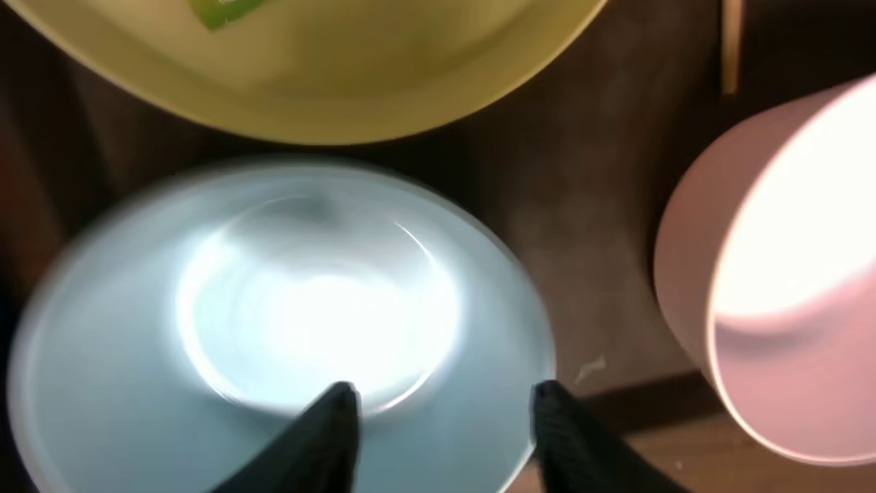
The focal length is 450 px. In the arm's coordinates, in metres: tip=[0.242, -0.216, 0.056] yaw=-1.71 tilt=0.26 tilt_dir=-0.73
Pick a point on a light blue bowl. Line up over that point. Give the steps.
Light blue bowl: pixel (181, 347)
Going straight down, the gripper lands at: (414, 313)
Gap right in the picture ≈ -0.073 m
Gap up in the picture ≈ -0.007 m
Picture right, in the arm's axes = (cos(yaw), sin(yaw)) = (cos(-1.71), sin(-1.71)) = (-0.139, -0.990)
Picture up, in the arm's axes = (-sin(yaw), cos(yaw)) = (0.990, -0.139)
Move = gap right · picture right + gap up · picture up = -0.073 · (-0.139, -0.990) + (-0.007) · (0.990, -0.139) = (0.003, 0.073) m
Goal = tip + move = (0.242, -0.216) + (0.003, 0.073) = (0.245, -0.143) m
Distance to move = √(0.003² + 0.073²) = 0.073 m
Lined up already (within 0.02 m)? 0.073 ≥ 0.02, so no
